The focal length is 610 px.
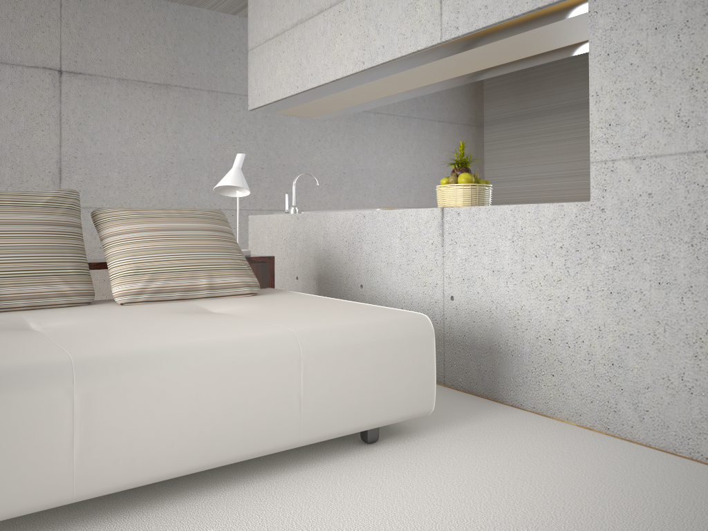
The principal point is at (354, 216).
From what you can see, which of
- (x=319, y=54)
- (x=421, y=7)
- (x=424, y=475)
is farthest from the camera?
(x=319, y=54)

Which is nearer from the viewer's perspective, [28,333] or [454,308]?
[28,333]

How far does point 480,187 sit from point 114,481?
265 centimetres

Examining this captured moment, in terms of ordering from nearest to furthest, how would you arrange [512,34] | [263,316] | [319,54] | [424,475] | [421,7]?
[424,475], [263,316], [512,34], [421,7], [319,54]

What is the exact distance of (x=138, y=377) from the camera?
1906 mm

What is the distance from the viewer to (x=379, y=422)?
2458 millimetres

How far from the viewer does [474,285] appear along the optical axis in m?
3.29

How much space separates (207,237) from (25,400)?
5.82ft

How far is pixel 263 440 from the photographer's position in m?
2.15

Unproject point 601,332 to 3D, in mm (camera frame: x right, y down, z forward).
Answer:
(1088, 510, 2682)

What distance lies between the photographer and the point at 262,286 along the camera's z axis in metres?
4.04

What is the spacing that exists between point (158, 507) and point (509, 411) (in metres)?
1.71

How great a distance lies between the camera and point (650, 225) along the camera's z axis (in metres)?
2.51

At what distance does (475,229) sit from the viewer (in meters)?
3.29

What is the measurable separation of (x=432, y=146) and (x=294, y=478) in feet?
20.6

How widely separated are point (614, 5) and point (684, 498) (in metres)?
1.95

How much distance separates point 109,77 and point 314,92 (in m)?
2.20

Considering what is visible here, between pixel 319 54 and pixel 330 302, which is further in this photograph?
pixel 319 54

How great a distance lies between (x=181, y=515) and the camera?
192 centimetres

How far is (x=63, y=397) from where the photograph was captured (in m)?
1.78

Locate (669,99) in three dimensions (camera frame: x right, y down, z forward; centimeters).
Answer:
(126, -47, 245)

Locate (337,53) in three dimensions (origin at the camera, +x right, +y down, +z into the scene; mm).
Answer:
(-116, -1167, 4377)

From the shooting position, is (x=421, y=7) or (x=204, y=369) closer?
(x=204, y=369)
